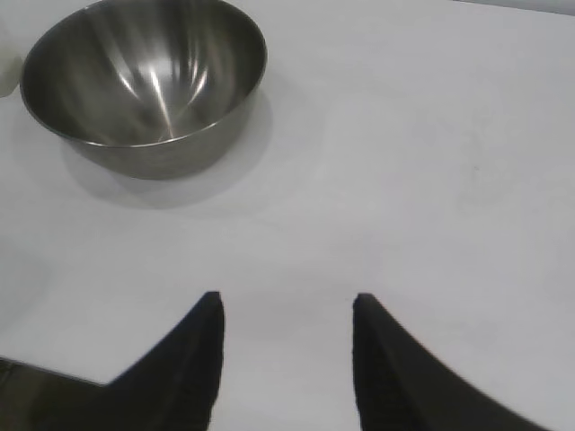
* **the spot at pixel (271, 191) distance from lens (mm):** 318
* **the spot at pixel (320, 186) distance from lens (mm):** 320
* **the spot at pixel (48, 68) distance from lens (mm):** 325
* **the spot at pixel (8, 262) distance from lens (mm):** 289
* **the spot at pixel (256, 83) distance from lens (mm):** 294
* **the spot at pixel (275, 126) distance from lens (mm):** 355
